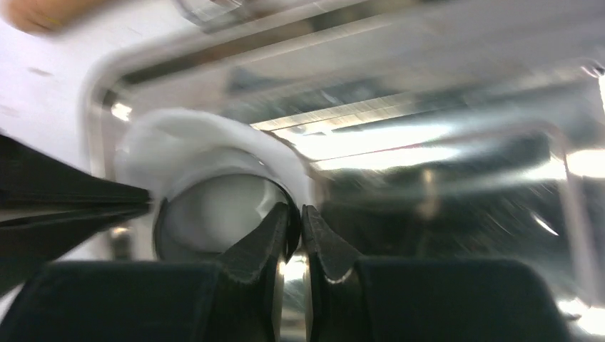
* **the spot at pixel x=317, y=194 distance from lens:** 165 millimeters
* **farthest of the spot at pixel x=66, y=39 and the spot at pixel x=302, y=200:** The spot at pixel x=66, y=39
* **farthest of the spot at pixel x=269, y=263 and the spot at pixel x=554, y=170:** The spot at pixel x=554, y=170
* **est. distance the spot at pixel x=502, y=127 to the spot at pixel x=302, y=200:** 101 millimeters
* **3D dist the spot at pixel x=269, y=263 to the spot at pixel x=554, y=170:** 136 millimeters
* **the spot at pixel x=502, y=127 observed depth:** 142 millimeters
* **distance camera to the spot at pixel x=392, y=155:** 155 millimeters
